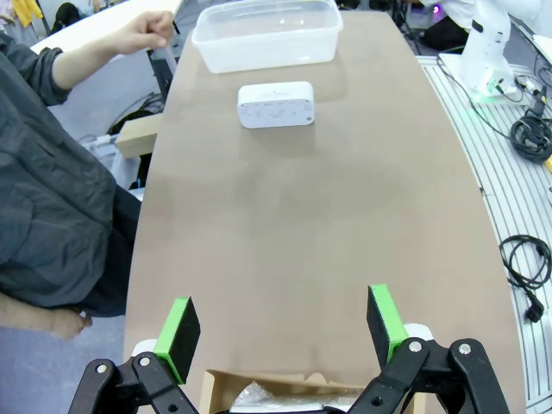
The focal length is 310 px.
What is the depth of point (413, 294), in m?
0.405
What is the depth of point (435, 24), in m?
2.002
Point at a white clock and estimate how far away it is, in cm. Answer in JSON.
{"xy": [276, 103], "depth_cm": 52.0}
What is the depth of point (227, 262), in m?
0.459
